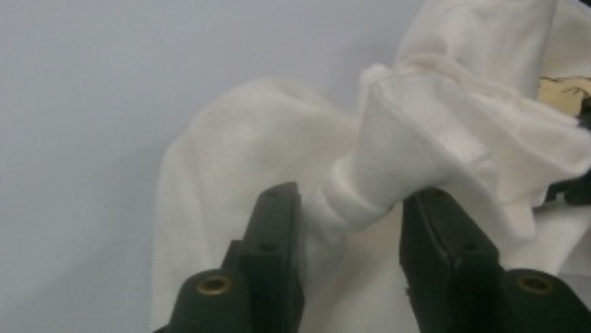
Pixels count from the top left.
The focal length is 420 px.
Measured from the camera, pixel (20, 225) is 15.4cm away.
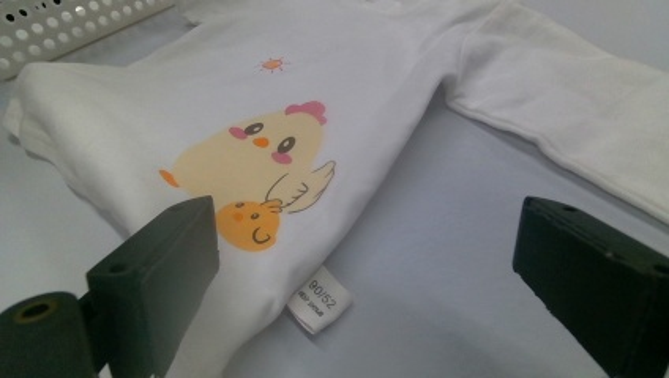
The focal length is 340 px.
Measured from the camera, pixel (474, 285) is 14.0cm away.
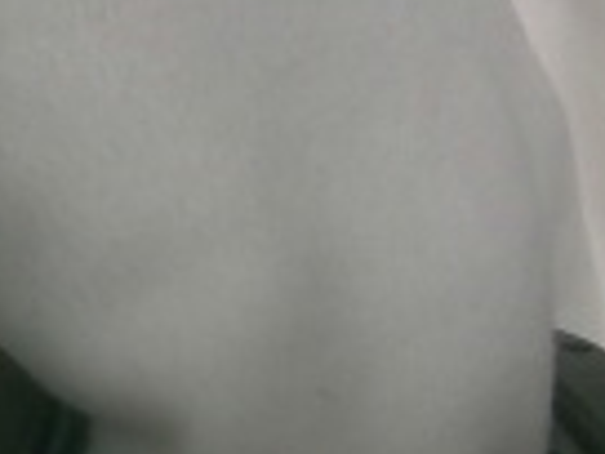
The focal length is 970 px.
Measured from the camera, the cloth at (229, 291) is 7.7cm away.
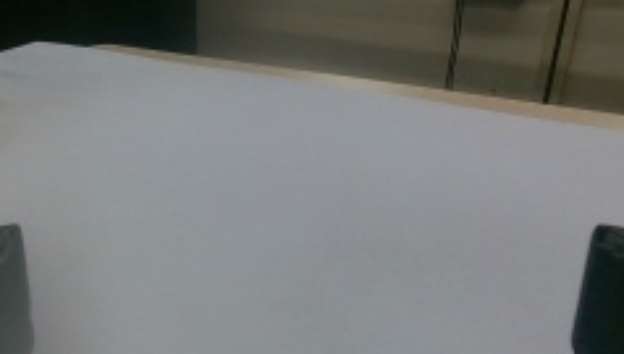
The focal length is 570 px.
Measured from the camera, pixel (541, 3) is 141.6cm away.
